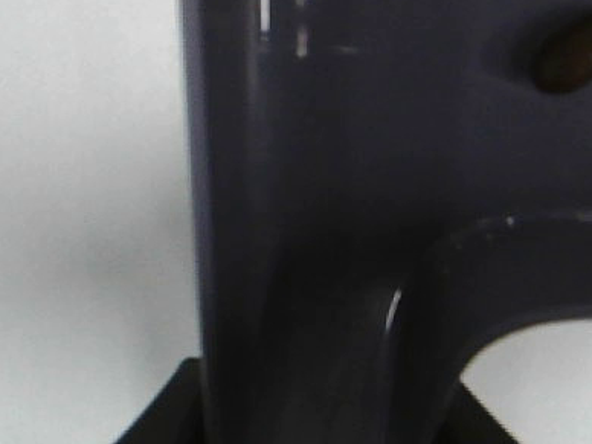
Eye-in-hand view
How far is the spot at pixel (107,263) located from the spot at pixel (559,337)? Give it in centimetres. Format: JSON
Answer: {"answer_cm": 8.1}
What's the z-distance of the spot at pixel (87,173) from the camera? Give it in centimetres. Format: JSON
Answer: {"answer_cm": 12.5}
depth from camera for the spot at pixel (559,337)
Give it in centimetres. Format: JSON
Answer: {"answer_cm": 13.6}
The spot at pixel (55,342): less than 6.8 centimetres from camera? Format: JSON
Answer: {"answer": false}
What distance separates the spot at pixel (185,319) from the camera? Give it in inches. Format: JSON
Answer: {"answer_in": 5.3}
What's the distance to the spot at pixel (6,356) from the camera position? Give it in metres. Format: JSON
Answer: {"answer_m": 0.139}
